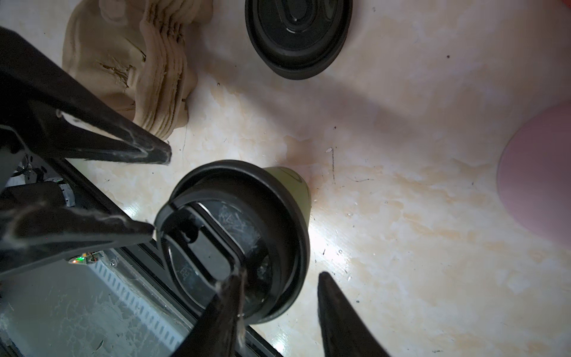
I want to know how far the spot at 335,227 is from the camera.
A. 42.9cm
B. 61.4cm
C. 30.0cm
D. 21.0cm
D
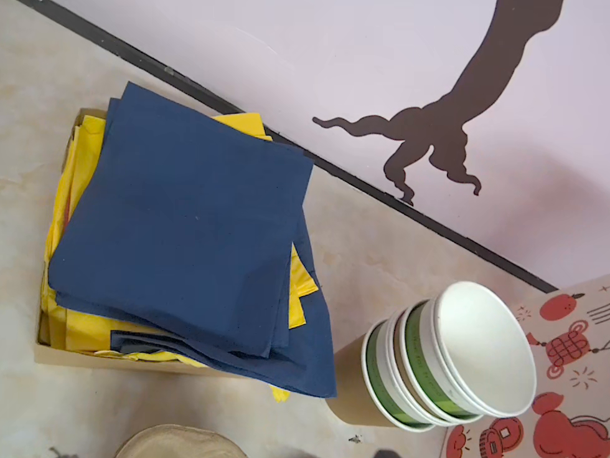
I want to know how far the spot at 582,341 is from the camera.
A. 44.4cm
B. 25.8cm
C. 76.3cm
A
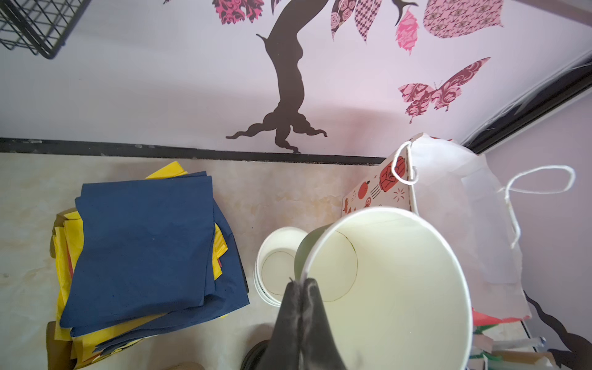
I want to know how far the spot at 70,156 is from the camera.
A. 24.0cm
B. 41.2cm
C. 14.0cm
B
